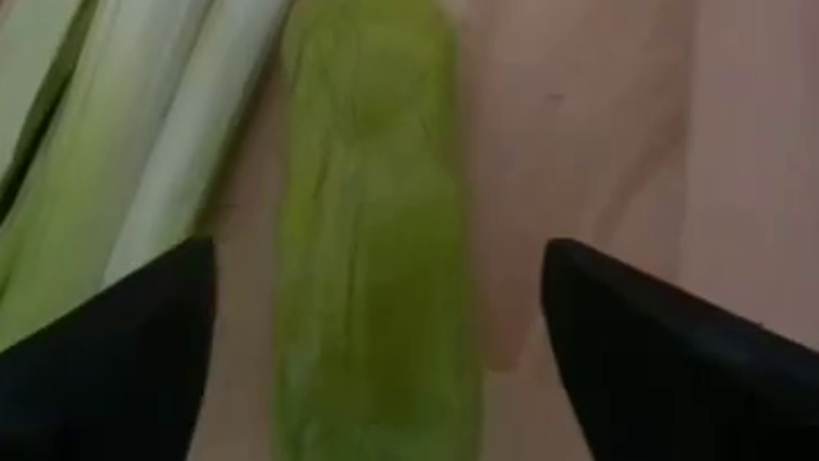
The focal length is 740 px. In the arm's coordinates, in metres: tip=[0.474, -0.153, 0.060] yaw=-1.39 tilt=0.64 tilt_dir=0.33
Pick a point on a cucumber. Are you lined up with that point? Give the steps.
Cucumber: pixel (369, 258)
Spot straight below the gripper: (401, 302)
Error right in the image ≈ -0.005 m
Error up in the image ≈ 0.009 m
Image right, in the arm's axes = (cos(yaw), sin(yaw)) = (cos(-1.39), sin(-1.39)) = (0.180, -0.984)
Image up, in the arm's axes = (-sin(yaw), cos(yaw)) = (0.984, 0.180)
Move = error right × image right + error up × image up = -0.005 × (0.180, -0.984) + 0.009 × (0.984, 0.180) = (0.008, 0.007) m
New position = tip + move = (0.474, -0.153) + (0.008, 0.007) = (0.482, -0.146) m
Distance to move = √(0.008² + 0.007²) = 0.011 m
Lined up (within 0.02 m)? 0.011 < 0.02, so yes
